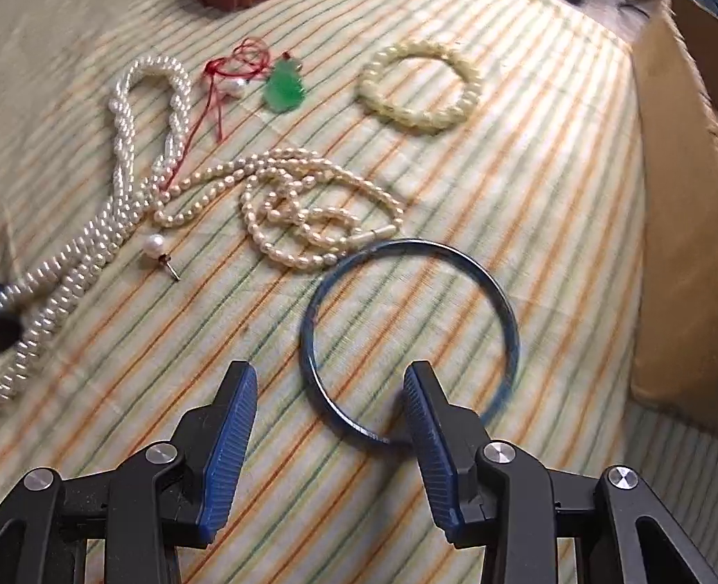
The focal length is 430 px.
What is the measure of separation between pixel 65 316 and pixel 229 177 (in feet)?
0.260

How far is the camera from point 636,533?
0.055 metres

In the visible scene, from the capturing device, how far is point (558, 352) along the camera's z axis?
0.453 ft

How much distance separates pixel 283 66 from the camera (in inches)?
6.82

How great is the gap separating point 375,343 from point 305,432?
3.5 centimetres

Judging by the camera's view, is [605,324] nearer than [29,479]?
No

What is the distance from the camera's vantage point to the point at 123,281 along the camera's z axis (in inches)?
5.19

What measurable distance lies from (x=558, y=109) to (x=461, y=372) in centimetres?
14.4

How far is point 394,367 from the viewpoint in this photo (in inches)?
5.18

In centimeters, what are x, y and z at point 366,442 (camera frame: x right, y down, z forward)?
(0.3, 4.5, 12.3)

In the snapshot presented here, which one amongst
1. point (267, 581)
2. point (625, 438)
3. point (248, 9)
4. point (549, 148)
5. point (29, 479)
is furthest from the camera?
point (248, 9)

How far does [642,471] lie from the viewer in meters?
0.124

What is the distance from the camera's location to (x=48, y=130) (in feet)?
0.498

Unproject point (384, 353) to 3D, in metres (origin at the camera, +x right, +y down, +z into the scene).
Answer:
(0.008, 0.019, 0.133)

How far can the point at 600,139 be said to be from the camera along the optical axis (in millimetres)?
180

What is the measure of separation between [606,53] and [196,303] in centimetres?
28.4

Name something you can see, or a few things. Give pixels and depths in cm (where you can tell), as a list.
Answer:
- cream bead bracelet [419,93]
- thin blue bangle [506,315]
- green pendant [287,89]: 16.8 cm
